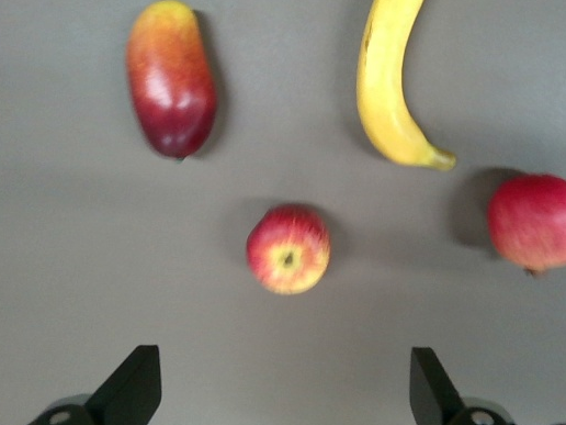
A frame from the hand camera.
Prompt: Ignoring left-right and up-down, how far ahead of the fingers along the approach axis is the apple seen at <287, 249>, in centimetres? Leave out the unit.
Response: 18.3

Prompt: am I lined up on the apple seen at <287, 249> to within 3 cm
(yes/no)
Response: Yes

